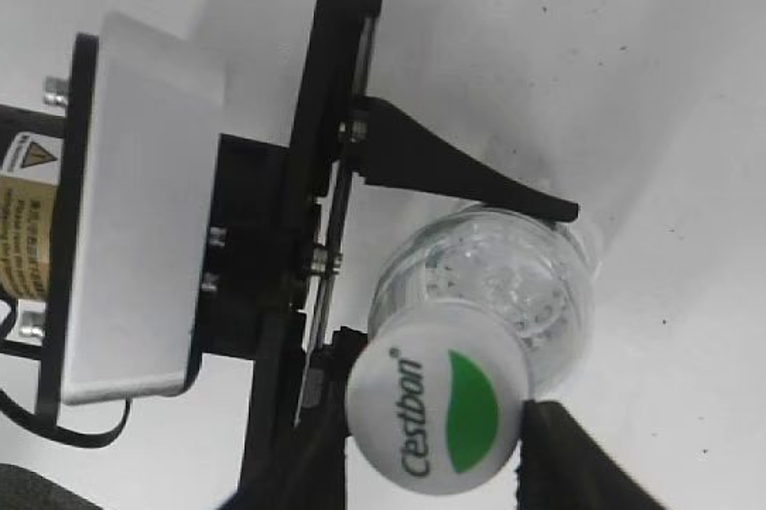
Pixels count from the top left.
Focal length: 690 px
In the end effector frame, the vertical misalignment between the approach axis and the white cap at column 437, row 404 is 13 millimeters up.
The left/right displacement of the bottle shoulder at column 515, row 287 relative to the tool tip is 22 millimeters right.
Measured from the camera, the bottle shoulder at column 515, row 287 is 173 millimeters away.
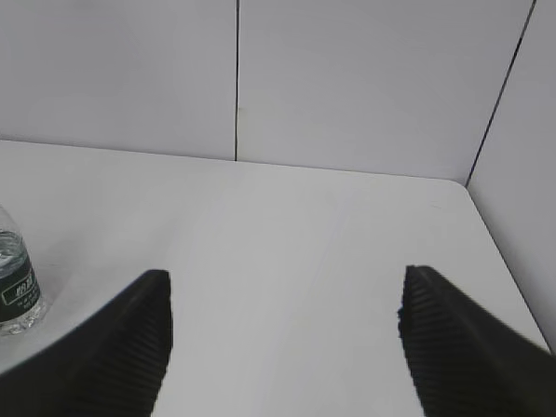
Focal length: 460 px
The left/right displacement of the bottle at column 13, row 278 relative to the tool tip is 246 millimeters left.
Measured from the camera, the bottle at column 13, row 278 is 417 millimeters away.
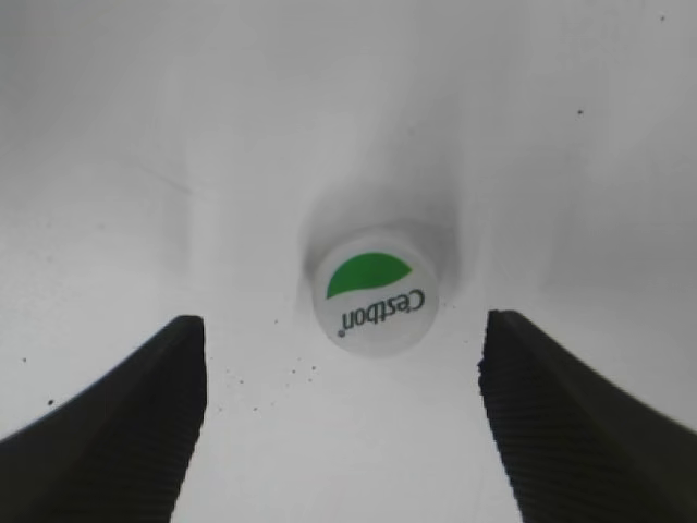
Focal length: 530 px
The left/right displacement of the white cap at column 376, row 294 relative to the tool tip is 7 millimeters right.
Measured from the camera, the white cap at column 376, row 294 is 124 millimeters away.
